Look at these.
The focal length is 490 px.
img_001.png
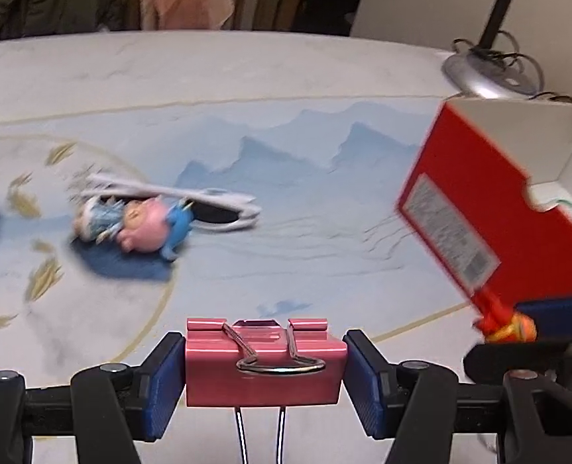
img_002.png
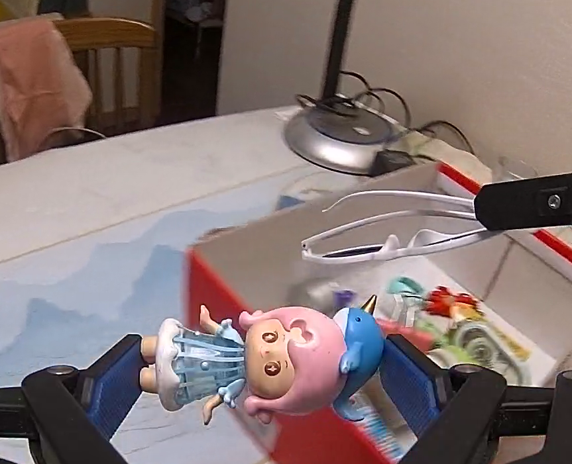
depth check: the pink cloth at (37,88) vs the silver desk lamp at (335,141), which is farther I'd go with the pink cloth.
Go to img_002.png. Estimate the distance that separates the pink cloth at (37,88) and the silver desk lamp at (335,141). Looks like 74.0 cm.
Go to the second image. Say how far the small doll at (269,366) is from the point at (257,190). Around 45.5 cm, point to point.
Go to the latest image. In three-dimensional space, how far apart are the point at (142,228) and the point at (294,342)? 39.1 cm
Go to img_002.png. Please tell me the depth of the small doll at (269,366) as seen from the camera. Roughly 13.3 cm from the viewpoint.
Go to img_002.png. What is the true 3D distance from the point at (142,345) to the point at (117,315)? Approximately 28.5 cm.
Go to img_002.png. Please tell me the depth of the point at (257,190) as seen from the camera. The depth is 57.9 cm.
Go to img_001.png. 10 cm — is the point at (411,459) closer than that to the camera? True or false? true
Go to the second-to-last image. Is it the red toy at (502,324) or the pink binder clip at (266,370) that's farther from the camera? Farther: the red toy
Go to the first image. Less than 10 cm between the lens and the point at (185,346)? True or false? false
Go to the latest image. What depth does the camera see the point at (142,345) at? Maybe 13.5 cm.
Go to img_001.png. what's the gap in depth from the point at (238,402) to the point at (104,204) It's 18.0 cm deeper.
